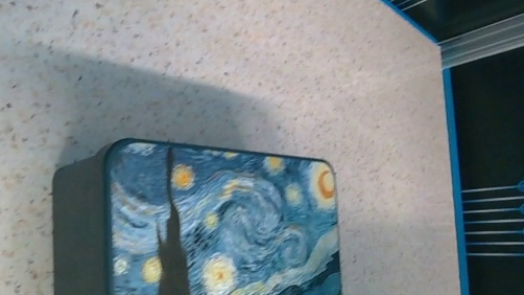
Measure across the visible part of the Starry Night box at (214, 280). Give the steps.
True span ≈ 18.2 cm
Edge pixels: (54, 288), (340, 275)
Apparent span = √((340 - 54)² + (288 - 275)²) = 286 px
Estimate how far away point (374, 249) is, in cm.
47.4
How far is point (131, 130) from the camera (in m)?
0.27
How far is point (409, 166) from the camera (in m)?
0.57
